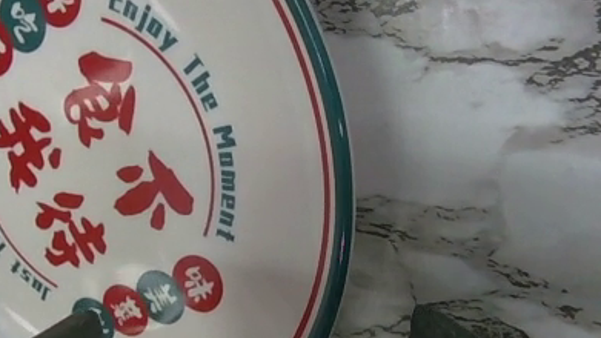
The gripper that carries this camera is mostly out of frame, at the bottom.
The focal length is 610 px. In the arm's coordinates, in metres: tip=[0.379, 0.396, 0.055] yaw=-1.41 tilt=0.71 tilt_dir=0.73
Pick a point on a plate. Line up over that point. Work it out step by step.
Plate: at (76, 132)
Going straight down, the gripper lands at: (296, 287)
Offset right in the image ≈ -0.076 m
Offset up in the image ≈ 0.041 m
Image right, in the arm's axes = (cos(yaw), sin(yaw)) = (cos(-1.41), sin(-1.41)) = (0.160, -0.987)
Image up, in the arm's axes = (-sin(yaw), cos(yaw)) = (0.987, 0.160)
Move = offset right · image right + offset up · image up = -0.076 · (0.160, -0.987) + 0.041 · (0.987, 0.160) = (0.028, 0.082) m
Goal = tip + move = (0.379, 0.396) + (0.028, 0.082) = (0.407, 0.478) m
Length of the move = √(0.028² + 0.082²) = 0.087 m
Lined up to begin with (within 0.02 m)? 0.087 ≥ 0.02, so no
